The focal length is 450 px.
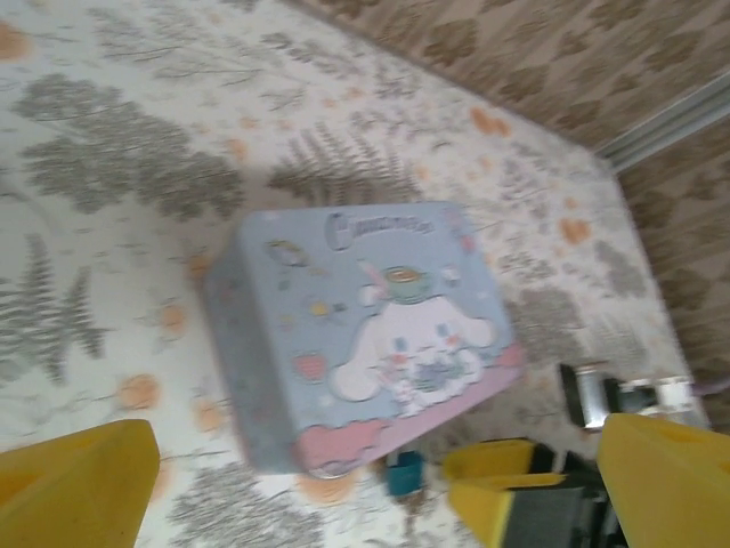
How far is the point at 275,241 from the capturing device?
0.215 m

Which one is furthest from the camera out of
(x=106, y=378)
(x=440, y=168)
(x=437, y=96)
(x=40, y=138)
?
(x=437, y=96)

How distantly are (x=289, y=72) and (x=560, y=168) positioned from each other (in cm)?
42.2

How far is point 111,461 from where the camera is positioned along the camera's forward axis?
80 mm

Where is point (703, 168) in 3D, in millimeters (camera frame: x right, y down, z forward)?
(518, -165, 681)

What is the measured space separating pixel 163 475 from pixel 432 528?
0.586 feet

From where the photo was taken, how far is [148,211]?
0.261 metres

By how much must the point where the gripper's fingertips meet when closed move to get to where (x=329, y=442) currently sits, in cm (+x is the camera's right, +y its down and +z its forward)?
(-1.9, 3.9, 10.0)

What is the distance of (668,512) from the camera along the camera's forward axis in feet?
0.242

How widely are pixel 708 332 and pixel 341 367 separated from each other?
682 millimetres

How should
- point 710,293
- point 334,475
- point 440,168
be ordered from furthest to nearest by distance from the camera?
point 710,293 → point 440,168 → point 334,475

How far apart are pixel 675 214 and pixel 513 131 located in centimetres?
33.9

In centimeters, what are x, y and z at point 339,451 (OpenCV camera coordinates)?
(-1.3, 7.8, 19.5)

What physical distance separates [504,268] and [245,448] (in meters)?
0.312

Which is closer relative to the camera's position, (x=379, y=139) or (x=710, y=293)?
(x=379, y=139)

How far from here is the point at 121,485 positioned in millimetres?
82

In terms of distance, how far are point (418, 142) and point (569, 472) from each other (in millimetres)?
317

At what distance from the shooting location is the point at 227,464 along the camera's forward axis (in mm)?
237

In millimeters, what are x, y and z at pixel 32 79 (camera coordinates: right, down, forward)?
(-191, -111, 250)

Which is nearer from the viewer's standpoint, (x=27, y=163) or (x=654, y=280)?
(x=27, y=163)

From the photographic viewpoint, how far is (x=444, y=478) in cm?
31.5

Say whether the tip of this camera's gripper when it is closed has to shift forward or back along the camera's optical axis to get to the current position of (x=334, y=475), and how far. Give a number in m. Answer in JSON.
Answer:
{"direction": "forward", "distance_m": 0.095}

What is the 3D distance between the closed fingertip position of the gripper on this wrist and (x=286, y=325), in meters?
0.116

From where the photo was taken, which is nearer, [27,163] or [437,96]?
[27,163]

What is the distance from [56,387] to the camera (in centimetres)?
20.6

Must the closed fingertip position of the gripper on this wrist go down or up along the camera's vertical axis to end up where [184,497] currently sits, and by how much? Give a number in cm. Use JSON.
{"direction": "down", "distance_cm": 7.7}

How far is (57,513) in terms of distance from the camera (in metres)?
0.067
